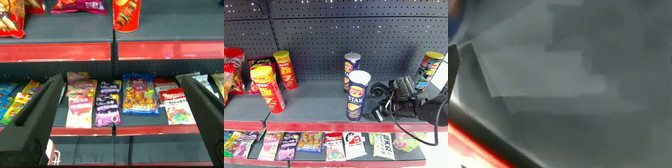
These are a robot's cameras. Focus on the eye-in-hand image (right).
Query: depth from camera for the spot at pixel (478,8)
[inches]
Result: ~5.4 in
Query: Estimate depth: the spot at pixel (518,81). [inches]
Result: ~5.5 in
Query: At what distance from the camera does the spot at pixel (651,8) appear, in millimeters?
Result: ~157 mm
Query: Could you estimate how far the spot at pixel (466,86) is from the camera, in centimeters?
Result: ~13.5 cm
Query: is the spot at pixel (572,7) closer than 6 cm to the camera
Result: no
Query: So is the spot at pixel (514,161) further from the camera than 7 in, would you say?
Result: no
